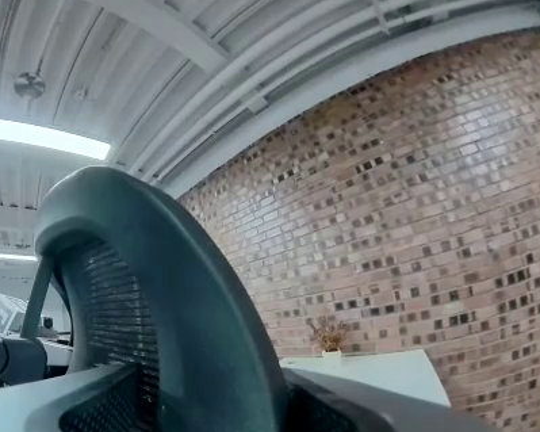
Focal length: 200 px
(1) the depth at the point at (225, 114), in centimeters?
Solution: About 161.7 centimeters
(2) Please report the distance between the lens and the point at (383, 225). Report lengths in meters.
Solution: About 1.128 meters
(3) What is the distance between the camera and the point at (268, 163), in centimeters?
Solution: About 160.3 centimeters
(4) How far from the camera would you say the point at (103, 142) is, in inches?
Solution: About 46.6 inches
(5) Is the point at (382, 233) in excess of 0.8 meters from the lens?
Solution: Yes
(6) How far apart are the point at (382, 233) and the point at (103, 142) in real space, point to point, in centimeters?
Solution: About 189.7 centimeters
